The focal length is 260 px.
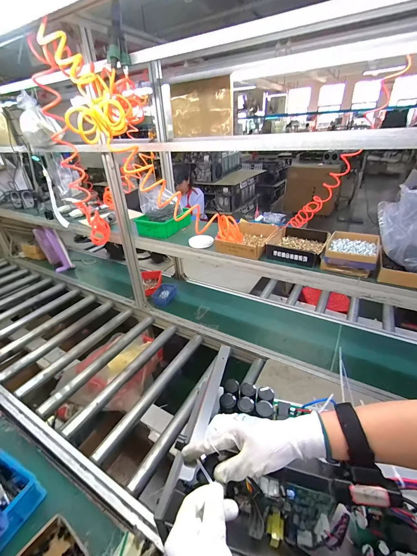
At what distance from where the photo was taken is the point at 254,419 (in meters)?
0.362

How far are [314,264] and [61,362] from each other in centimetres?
109.7

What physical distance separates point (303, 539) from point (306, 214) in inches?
63.38

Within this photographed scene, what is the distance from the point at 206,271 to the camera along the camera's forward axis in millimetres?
1569

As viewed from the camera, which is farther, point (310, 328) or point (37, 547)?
point (310, 328)

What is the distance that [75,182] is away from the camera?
1804mm

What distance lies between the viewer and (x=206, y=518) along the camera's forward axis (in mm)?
293

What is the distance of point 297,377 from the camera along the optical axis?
954mm

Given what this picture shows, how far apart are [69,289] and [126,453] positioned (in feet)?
3.501

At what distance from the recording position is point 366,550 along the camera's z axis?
35.0cm

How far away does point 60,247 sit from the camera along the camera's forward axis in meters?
1.737

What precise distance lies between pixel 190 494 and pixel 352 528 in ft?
0.870

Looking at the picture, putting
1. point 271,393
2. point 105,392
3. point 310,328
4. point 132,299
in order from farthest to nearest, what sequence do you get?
point 132,299
point 310,328
point 105,392
point 271,393

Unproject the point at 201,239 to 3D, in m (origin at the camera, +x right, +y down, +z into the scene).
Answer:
(-0.030, -0.160, 1.064)

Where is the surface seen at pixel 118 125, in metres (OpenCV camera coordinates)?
(-0.256, -0.436, 0.729)

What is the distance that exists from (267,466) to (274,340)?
2.842 feet

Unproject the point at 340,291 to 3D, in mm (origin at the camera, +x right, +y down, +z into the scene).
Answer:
(415, 42, 804)

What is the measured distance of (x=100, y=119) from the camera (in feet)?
2.142

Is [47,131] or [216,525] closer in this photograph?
[216,525]

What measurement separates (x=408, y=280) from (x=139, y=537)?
0.917 metres

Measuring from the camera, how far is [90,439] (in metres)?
1.183

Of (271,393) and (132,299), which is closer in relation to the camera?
(271,393)

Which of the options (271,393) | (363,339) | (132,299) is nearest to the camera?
(271,393)
